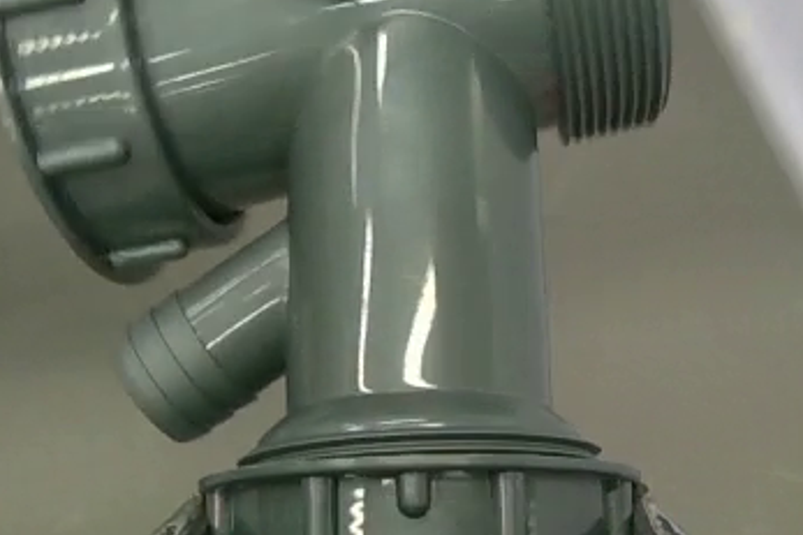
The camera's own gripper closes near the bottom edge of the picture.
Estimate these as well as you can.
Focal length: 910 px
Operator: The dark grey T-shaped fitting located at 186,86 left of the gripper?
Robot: yes
